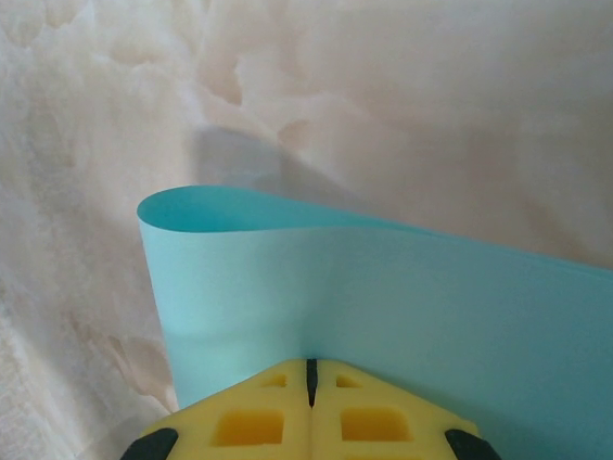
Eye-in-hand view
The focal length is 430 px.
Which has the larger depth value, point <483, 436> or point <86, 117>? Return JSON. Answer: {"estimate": "point <86, 117>"}
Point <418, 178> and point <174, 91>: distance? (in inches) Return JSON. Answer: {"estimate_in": 2.5}
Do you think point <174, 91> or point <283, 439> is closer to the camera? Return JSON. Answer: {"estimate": "point <283, 439>"}
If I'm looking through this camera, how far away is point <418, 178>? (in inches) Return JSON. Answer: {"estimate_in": 2.7}
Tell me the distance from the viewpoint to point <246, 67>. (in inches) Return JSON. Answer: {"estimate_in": 3.3}
